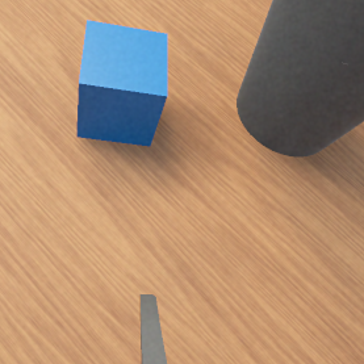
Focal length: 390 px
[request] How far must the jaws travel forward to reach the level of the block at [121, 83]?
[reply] 0.101 m
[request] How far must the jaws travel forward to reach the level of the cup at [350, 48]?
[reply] 0.082 m
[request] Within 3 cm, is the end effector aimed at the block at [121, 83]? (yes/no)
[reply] no
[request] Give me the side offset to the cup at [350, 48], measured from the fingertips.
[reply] 0.117 m to the right
